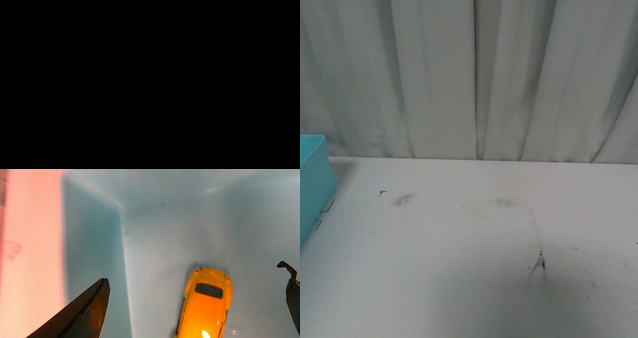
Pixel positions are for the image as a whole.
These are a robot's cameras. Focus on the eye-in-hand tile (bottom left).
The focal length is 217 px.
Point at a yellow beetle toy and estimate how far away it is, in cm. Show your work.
Pixel: (202, 315)
Edge pixels: (181, 312), (225, 322)
Apparent span = √((225 - 181)² + (322 - 312)²) = 45 px
True span ≈ 4.2 cm
Depth = focal length × true span / apparent span = 217 × 4.2 / 45 = 20.3 cm
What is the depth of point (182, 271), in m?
0.236
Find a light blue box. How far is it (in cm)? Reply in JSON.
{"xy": [217, 193], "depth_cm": 24.9}
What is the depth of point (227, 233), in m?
0.239
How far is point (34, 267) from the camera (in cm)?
26.3
